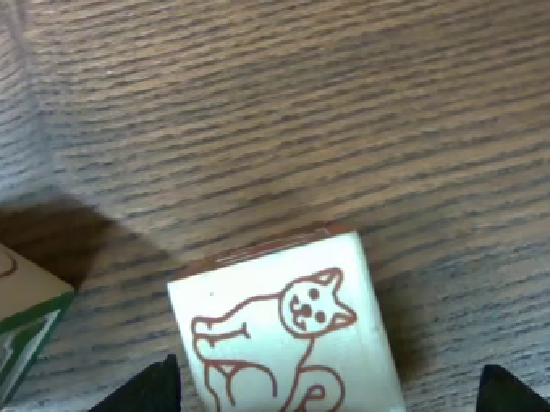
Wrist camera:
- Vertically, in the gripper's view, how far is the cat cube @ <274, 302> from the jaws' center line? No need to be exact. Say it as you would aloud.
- up one inch
